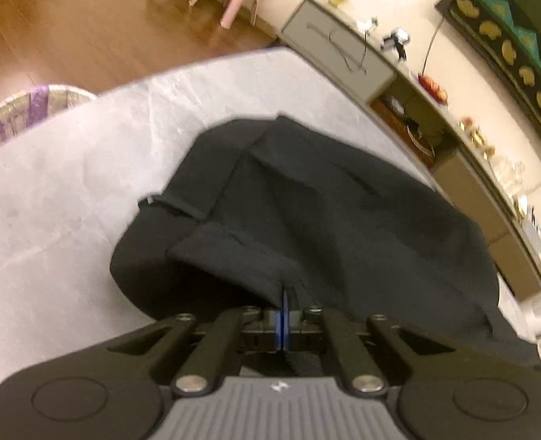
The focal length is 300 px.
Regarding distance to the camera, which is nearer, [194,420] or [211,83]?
[194,420]

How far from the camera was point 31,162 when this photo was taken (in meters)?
0.159

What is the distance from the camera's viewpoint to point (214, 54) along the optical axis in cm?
126.8

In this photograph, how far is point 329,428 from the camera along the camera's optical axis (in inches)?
1.90

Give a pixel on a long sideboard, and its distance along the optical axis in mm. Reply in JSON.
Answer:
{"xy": [457, 148], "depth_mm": 1218}

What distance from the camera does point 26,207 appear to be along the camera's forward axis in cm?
14.5

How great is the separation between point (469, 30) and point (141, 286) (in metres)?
1.703

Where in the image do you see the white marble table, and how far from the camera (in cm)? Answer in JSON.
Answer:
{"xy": [59, 204], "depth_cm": 16.0}

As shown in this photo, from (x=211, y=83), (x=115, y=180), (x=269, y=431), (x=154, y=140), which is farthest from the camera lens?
(x=211, y=83)

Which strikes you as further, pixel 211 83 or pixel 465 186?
pixel 465 186

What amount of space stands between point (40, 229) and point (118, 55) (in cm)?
113.2

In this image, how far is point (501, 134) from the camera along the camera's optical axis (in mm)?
1286

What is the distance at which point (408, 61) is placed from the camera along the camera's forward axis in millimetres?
1374

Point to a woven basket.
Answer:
[20,115]

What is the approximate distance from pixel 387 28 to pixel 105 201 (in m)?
1.730

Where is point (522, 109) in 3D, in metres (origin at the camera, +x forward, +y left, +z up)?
(1.095, -1.348, 0.615)

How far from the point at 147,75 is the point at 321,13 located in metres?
0.860

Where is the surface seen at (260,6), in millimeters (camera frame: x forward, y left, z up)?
(1608, 77, 1400)

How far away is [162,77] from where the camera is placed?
27.4 cm

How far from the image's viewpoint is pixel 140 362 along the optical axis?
6.3 centimetres

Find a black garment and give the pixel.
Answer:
(318, 211)
